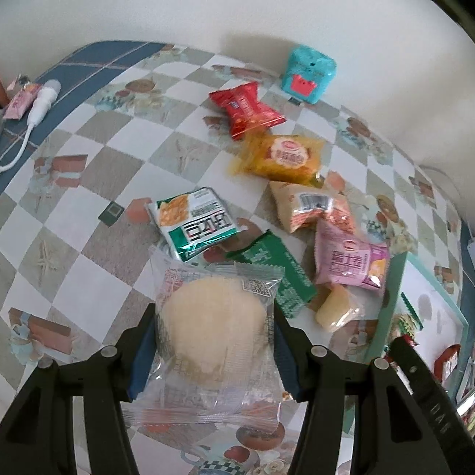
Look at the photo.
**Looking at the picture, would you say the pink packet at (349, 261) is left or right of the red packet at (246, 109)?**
right

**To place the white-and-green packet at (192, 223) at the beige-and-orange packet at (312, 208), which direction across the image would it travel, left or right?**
right

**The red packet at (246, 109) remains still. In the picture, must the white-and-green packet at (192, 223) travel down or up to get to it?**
up

